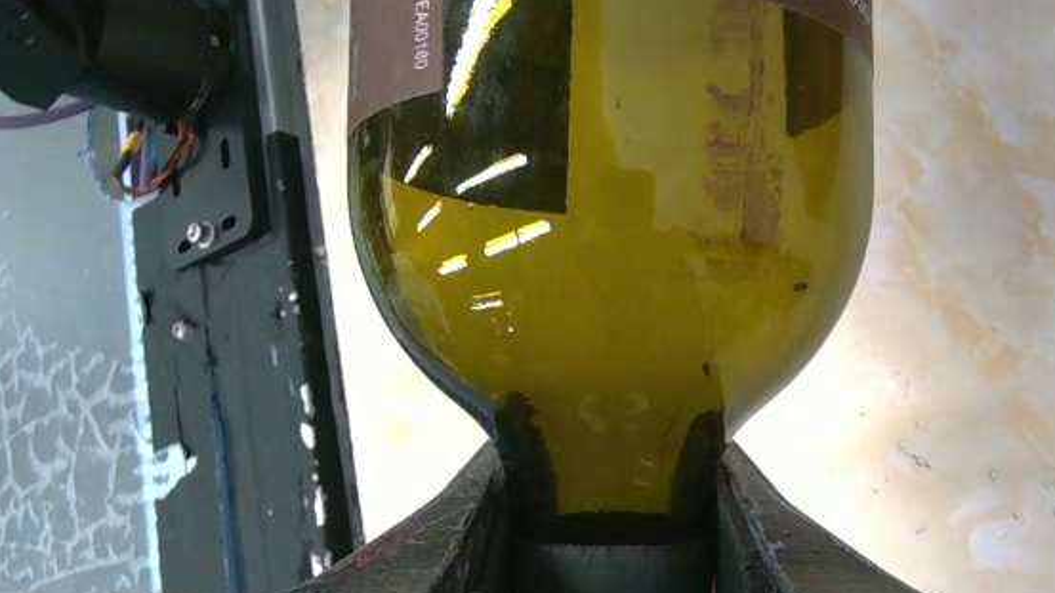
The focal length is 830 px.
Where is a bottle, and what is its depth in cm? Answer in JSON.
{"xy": [609, 20], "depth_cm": 8.9}
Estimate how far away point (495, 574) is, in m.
0.100
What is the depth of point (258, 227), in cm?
38.4
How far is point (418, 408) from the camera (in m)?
0.337
